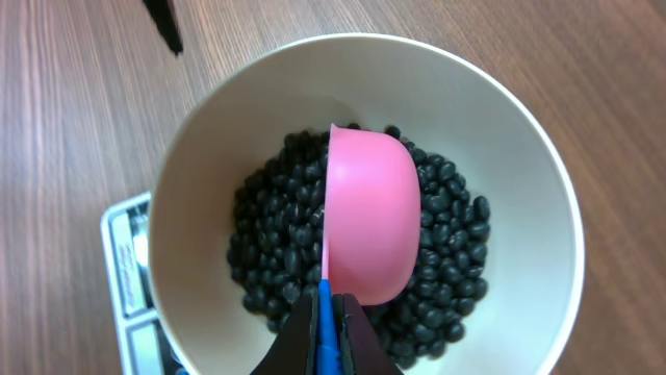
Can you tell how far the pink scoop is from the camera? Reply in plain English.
12.3 centimetres.

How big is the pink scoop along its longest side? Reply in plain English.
About 6.9 centimetres, I think.

